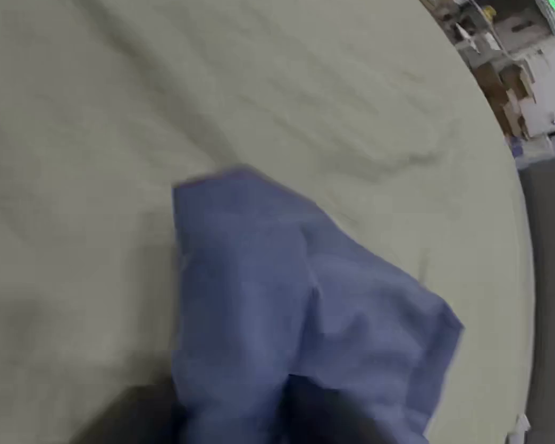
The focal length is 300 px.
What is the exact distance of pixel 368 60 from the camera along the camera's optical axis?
0.35 m

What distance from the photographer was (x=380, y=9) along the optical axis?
19.04 inches

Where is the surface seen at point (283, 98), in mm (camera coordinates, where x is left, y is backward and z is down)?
(-6, -225, -96)

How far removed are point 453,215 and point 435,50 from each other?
0.56 metres

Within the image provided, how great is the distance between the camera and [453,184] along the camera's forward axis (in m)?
0.43

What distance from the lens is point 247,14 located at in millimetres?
232

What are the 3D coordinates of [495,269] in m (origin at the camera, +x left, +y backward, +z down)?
(-0.462, -0.531, 0.088)

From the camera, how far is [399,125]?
13.64 inches

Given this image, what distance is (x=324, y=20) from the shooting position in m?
0.31

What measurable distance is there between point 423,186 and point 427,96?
226 millimetres

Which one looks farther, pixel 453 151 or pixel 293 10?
pixel 453 151

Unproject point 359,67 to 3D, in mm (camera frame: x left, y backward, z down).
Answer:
(-100, -326, -183)

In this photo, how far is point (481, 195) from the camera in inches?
21.59

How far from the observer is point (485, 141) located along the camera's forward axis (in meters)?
0.75

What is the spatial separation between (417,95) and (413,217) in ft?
0.78

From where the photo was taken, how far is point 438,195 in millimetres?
372

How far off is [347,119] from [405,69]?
0.878 ft

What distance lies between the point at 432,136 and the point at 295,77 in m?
0.28

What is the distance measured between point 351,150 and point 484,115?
99.5 centimetres
